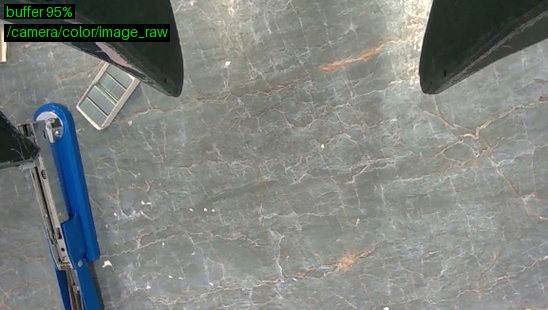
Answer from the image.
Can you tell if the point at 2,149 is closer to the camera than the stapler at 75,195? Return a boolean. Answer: True
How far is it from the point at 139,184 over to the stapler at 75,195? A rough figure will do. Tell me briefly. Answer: Around 0.06 m.
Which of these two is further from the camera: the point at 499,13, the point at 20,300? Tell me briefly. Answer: Probably the point at 20,300.
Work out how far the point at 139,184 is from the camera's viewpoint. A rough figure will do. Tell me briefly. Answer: That's 0.39 m.
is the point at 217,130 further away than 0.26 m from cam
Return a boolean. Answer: True
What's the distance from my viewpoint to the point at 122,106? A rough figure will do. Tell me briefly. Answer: Somewhere near 0.37 m.
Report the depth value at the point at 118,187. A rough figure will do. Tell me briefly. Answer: 0.39 m, roughly.
